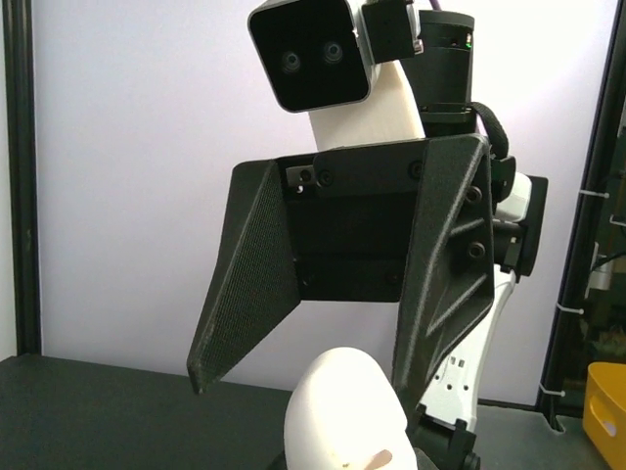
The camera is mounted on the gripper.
The estimated depth of point 487,38 from the camera is 687 mm.
Seen from the camera, point 423,250 lies at a depth of 131 mm.
Seen from the camera, point 28,284 lies at a depth of 883 mm.
From the viewpoint of this photo, point 547,233 is 720 mm away.
Point 119,360 sits 902 mm from the camera.
